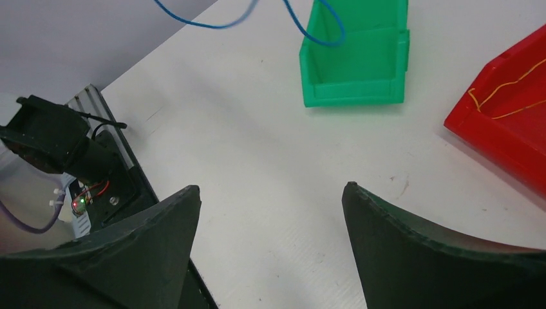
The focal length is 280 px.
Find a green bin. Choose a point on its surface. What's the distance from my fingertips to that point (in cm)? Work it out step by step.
Where the fingertips would meet: at (271, 190), depth ≈ 14.9 cm
Green bin: at (353, 73), depth ≈ 40.0 cm
Ahead = object depth - fingertip depth = 40.0 - 14.9 = 25.1 cm
Right of the fingertips ≈ 11.7 cm
Down from the fingertips ≈ -13.8 cm
Straight-line distance = sqrt(ahead^2 + right^2 + down^2) = sqrt(25.1^2 + 11.7^2 + (-13.8)^2) = 30.9 cm
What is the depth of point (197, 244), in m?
0.341
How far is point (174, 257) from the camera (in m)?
0.111
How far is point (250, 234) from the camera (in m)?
0.326
